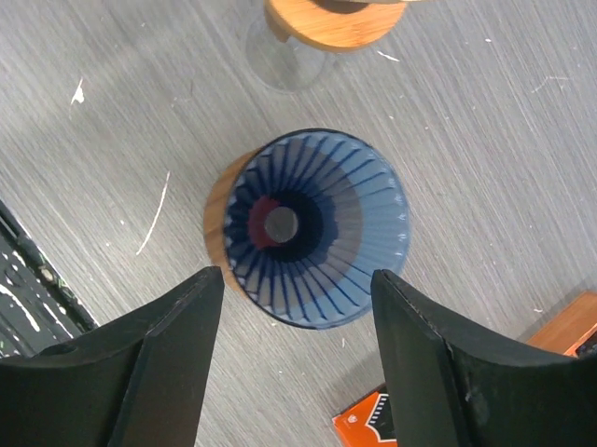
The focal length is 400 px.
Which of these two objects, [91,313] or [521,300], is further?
[521,300]

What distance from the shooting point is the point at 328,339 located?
411mm

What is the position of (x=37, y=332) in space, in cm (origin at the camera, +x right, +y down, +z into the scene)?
(-22.3, 9.4, 34.4)

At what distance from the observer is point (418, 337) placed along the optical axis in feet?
0.296

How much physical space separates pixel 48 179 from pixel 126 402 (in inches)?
13.15

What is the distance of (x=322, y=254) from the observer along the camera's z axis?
0.239m

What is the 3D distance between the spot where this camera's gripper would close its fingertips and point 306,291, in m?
0.068

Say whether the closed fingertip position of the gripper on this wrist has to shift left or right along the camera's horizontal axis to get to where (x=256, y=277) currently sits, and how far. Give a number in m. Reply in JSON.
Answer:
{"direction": "left", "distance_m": 0.019}

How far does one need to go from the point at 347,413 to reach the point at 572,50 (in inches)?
19.10

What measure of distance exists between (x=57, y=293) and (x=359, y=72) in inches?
13.69

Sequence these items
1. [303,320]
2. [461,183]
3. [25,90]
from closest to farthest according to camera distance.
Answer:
[303,320] < [25,90] < [461,183]

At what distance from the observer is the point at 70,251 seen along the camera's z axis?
348 millimetres

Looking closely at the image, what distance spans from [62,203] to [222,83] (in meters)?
0.175

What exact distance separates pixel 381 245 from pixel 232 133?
21.6 cm

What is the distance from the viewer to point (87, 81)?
13.58 inches

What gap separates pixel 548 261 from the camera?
47.4 cm

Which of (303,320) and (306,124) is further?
(306,124)

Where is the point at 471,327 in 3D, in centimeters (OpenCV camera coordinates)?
(3.9, 2.4, 9.0)

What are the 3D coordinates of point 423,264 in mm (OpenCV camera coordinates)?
(136, 45, 433)

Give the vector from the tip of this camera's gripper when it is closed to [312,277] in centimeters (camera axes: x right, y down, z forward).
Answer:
(0.9, 1.0, 7.8)

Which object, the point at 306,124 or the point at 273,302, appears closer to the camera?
the point at 273,302

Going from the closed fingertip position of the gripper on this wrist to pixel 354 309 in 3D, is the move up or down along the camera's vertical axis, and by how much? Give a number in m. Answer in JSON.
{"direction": "down", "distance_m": 0.023}

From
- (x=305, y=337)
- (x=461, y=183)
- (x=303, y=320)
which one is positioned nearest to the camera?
(x=303, y=320)

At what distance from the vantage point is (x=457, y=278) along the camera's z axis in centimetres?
44.5

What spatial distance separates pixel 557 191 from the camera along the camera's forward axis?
0.472 meters

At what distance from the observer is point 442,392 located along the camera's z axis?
0.076 meters

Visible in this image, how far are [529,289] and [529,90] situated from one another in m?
0.230
